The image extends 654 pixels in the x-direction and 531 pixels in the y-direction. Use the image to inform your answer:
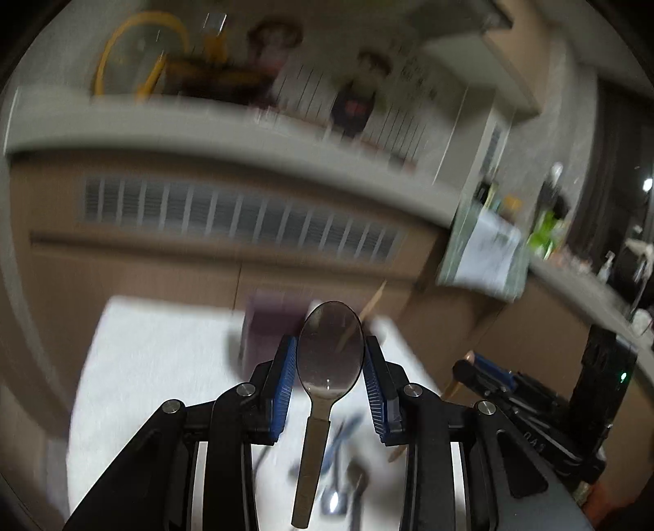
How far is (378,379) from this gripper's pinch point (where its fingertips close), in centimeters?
4.2

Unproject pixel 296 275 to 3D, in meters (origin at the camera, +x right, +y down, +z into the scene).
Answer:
(-0.056, -0.001, 0.443)

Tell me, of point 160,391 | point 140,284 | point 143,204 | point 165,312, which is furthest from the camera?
point 165,312

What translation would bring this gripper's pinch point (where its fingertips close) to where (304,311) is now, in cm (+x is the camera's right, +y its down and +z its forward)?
(-3.3, 1.4, 21.9)

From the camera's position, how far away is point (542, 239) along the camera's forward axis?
2.688ft

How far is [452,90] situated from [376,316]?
44.79 inches

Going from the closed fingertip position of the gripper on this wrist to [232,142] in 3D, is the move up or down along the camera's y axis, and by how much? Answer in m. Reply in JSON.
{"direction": "up", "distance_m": 0.203}

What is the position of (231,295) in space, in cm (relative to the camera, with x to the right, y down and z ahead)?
(-16.7, 3.3, 41.3)

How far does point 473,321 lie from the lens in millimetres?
806

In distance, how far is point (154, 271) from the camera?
33.6 centimetres

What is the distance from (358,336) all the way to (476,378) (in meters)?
0.138

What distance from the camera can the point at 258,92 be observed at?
0.468m

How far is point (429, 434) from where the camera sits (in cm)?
6.0

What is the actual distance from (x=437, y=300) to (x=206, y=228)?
22.94 inches

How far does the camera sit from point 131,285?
327mm

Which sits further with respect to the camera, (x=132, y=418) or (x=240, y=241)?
(x=240, y=241)

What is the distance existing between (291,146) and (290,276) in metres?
0.223

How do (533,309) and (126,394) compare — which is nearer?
(126,394)

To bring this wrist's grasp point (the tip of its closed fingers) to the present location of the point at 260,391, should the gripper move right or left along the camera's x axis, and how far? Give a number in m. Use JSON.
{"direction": "left", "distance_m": 0.025}

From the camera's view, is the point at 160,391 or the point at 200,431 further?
the point at 160,391

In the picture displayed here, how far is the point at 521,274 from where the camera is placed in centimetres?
65.2

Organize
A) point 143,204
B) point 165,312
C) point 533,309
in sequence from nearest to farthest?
point 143,204 < point 165,312 < point 533,309

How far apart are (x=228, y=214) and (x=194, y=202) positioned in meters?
0.054

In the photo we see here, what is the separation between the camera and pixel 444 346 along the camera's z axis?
0.804 meters

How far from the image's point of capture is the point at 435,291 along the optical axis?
61.5 cm

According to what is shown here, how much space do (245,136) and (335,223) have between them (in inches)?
8.02

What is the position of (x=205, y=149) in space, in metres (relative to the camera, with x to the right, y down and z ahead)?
(-0.154, -0.159, 0.260)
